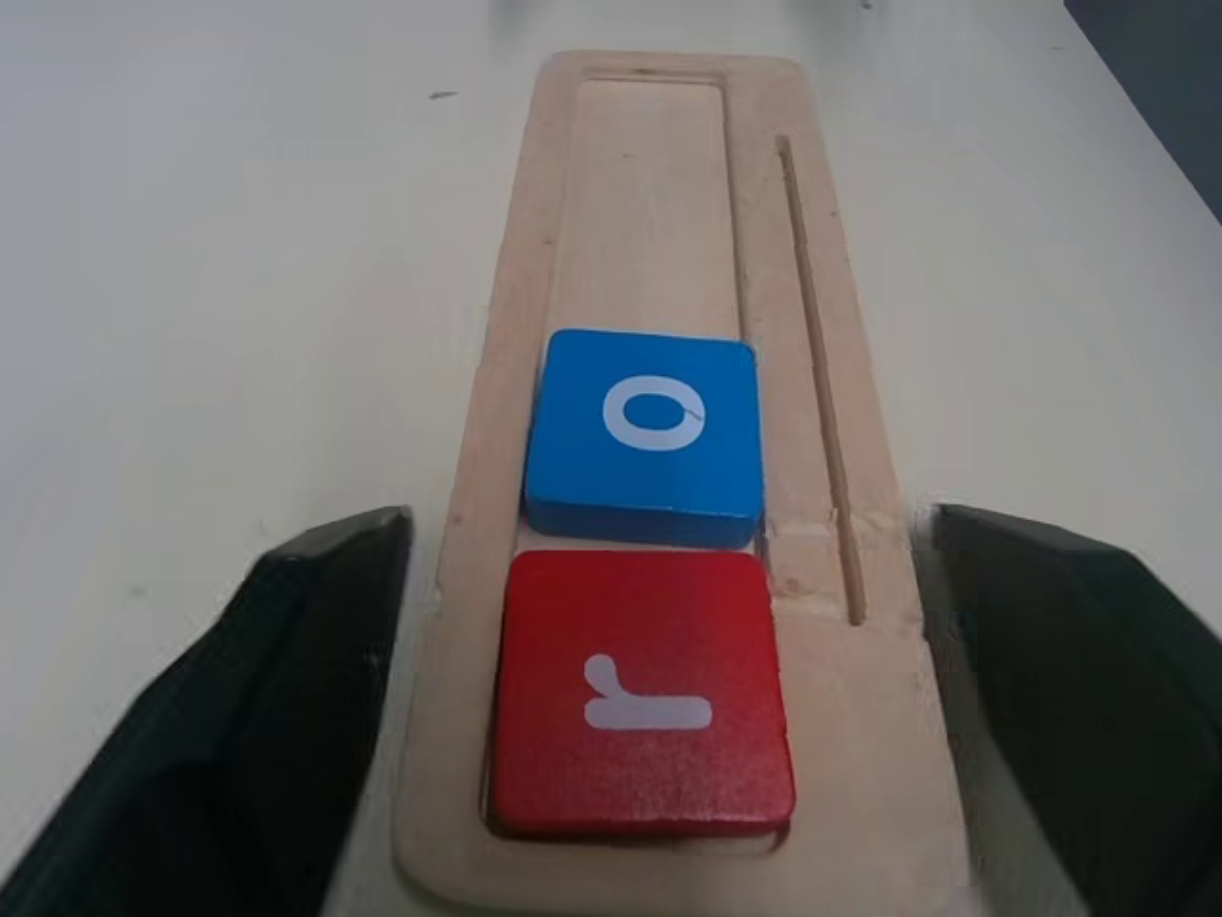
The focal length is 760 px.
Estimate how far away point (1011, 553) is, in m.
0.08
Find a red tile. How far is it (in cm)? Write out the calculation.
Pixel: (680, 753)
Edge pixels: (499, 692), (779, 692)
Size in the image = 779 − 499 = 280 px
Actual size ≈ 3.1 cm
Distance = focal length × actual size ÷ size in the image = 760 × 3.1 ÷ 280 = 8.4 cm
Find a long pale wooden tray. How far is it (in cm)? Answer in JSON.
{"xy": [673, 209], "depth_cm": 15.3}
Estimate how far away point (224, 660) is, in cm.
6.3
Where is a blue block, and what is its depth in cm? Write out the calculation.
Pixel: (646, 419)
Edge pixels: (533, 430), (760, 447)
Size in the image = √((760 − 533)² + (447 − 430)²) = 228 px
Actual size ≈ 3.1 cm
Distance = focal length × actual size ÷ size in the image = 760 × 3.1 ÷ 228 = 10.3 cm
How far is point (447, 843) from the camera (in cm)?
7.8
